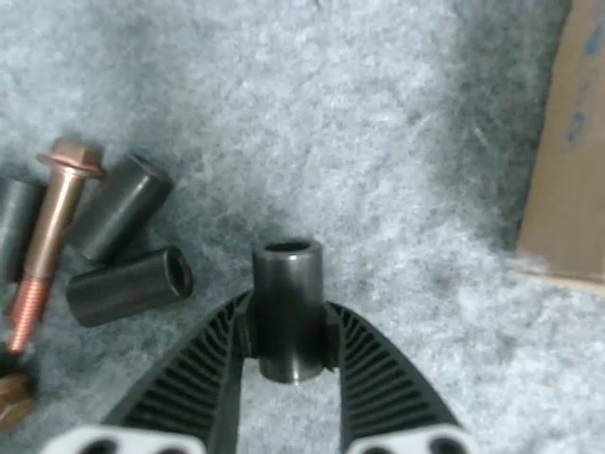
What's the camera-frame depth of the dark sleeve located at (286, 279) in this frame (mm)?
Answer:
108
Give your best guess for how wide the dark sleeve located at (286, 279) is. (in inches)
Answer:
0.8
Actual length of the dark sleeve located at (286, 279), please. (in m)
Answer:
0.042
